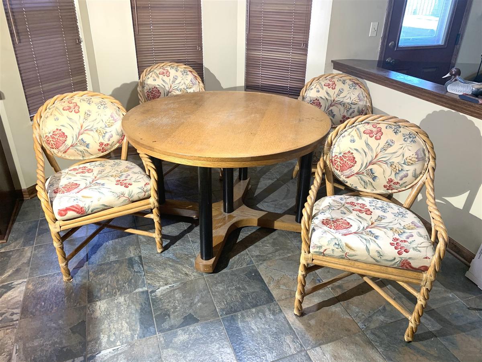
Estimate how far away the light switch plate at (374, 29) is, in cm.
285.7
